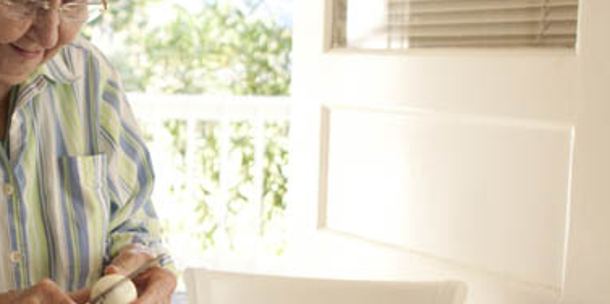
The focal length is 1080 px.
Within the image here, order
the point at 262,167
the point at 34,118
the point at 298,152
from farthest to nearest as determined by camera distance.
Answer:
the point at 262,167 → the point at 298,152 → the point at 34,118

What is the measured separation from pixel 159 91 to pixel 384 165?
542 cm

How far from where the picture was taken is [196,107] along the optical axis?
18.0ft

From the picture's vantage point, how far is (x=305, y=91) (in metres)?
2.63

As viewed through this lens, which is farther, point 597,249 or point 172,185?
point 172,185

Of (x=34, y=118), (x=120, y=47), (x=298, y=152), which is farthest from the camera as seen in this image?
(x=120, y=47)

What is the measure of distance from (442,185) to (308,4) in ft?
2.15

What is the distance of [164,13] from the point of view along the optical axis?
7577mm

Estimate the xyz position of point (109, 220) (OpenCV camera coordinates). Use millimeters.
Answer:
(-285, 100, 1565)

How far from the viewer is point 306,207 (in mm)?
2601

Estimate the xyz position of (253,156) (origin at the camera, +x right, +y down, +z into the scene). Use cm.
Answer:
(-27, 2, 558)

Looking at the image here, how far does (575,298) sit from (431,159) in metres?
0.45

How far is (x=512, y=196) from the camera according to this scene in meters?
2.01

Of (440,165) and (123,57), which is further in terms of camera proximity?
(123,57)

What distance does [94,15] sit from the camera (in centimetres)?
150

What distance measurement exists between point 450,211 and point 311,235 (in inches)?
20.0

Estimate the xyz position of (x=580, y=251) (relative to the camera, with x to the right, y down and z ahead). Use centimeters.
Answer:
(44, 16, 186)

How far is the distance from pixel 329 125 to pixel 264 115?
2990 millimetres

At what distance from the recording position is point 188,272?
195 centimetres

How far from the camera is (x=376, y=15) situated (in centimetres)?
241

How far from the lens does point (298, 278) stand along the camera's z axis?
1.98m

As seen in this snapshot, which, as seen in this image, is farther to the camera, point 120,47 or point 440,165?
point 120,47

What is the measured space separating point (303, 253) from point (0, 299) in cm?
144
